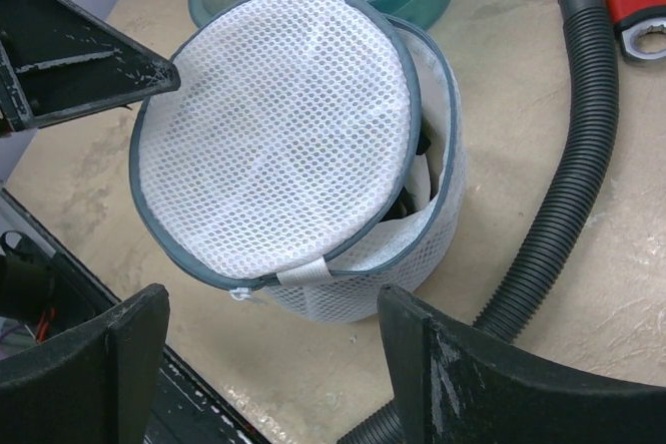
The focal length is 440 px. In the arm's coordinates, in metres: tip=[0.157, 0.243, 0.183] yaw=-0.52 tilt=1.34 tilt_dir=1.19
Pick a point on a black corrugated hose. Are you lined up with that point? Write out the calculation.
Black corrugated hose: pixel (371, 441)
Where the gripper would land if it went straight down: (407, 359)
Gap right in the image ≈ -0.023 m
Gap up in the image ≈ -0.050 m
Image right, in the arm's axes = (cos(yaw), sin(yaw)) = (cos(-0.52), sin(-0.52)) = (0.868, -0.497)
Image up, in the arm's axes = (-sin(yaw), cos(yaw)) = (0.497, 0.868)
Move = gap right × image right + gap up × image up = -0.023 × (0.868, -0.497) + (-0.050) × (0.497, 0.868) = (-0.045, -0.032) m
New position = tip + move = (0.157, 0.243) + (-0.045, -0.032) = (0.112, 0.211) m
Distance to move = √((-0.045)² + (-0.032)²) = 0.055 m
Lined up (within 0.02 m)? 0.055 ≥ 0.02, so no
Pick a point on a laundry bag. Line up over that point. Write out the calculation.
Laundry bag: pixel (296, 159)
Where the gripper would land if it went straight down: (407, 359)
Gap right in the image ≈ -0.016 m
Gap up in the image ≈ 0.088 m
Image right, in the arm's axes = (cos(yaw), sin(yaw)) = (cos(-0.52), sin(-0.52)) = (0.868, -0.497)
Image up, in the arm's axes = (-sin(yaw), cos(yaw)) = (0.497, 0.868)
Move = gap right × image right + gap up × image up = -0.016 × (0.868, -0.497) + 0.088 × (0.497, 0.868) = (0.030, 0.084) m
New position = tip + move = (0.157, 0.243) + (0.030, 0.084) = (0.187, 0.327) m
Distance to move = √(0.030² + 0.084²) = 0.089 m
Lined up to begin with (within 0.02 m)? 0.089 ≥ 0.02, so no
